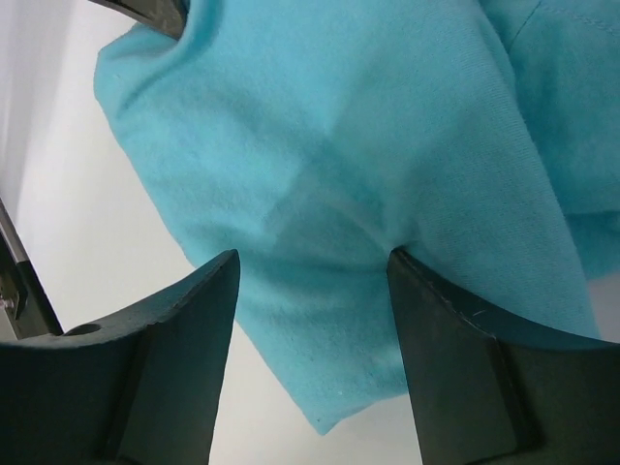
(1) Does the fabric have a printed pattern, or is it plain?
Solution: The fabric is plain, with no printed pattern on it.
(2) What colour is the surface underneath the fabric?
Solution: The surface underneath is a pale, whitish colour.
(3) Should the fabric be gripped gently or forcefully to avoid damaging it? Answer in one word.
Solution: Gently
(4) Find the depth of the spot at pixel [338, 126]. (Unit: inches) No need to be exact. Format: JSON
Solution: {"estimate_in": 6}
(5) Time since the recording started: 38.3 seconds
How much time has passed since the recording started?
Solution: 38.3 seconds
